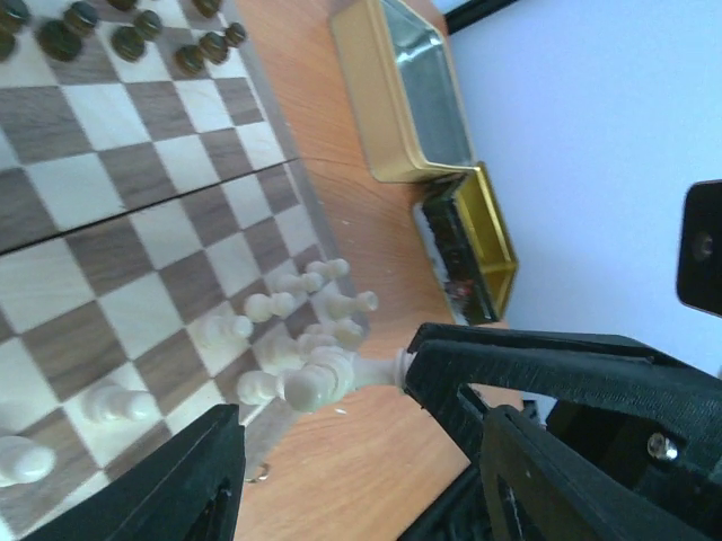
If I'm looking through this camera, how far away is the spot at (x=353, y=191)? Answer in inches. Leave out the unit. 16.4
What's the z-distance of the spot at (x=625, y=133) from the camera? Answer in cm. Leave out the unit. 69.9
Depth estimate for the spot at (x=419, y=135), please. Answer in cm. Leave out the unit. 60.1
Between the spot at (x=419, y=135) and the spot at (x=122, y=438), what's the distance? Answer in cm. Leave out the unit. 52.5
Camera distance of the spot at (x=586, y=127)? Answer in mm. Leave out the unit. 729
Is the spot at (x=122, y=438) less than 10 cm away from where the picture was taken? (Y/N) N
